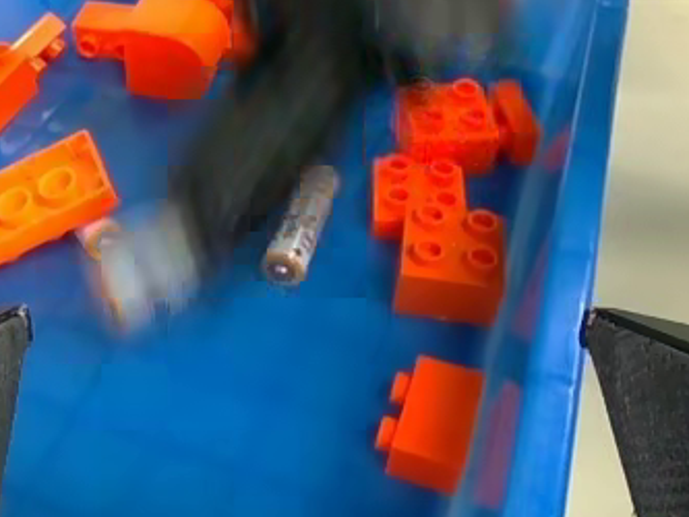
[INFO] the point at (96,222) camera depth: 9.8 inches
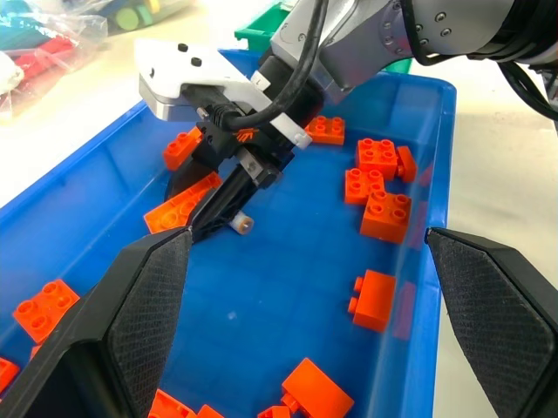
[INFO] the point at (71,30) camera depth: 18.7 inches
